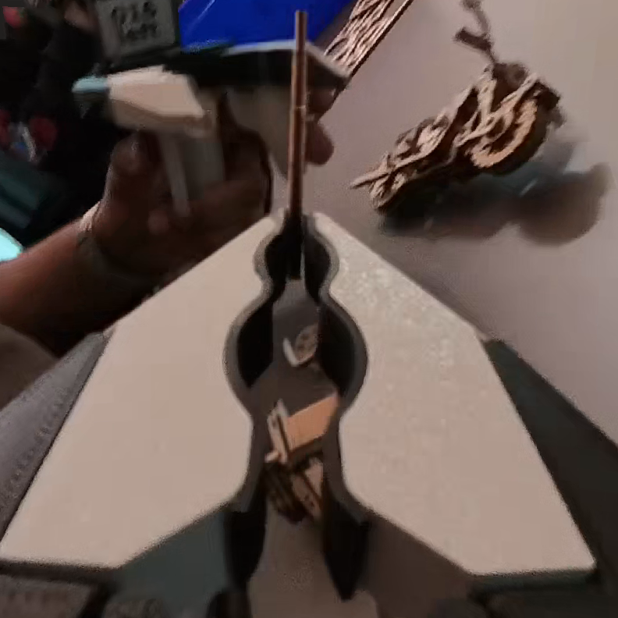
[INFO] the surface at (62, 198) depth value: 49 inches
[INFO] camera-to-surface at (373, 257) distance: 4 inches
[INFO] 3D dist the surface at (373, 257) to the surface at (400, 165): 8 inches
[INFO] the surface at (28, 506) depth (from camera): 3 inches
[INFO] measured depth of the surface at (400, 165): 12 inches
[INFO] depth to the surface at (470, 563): 3 inches
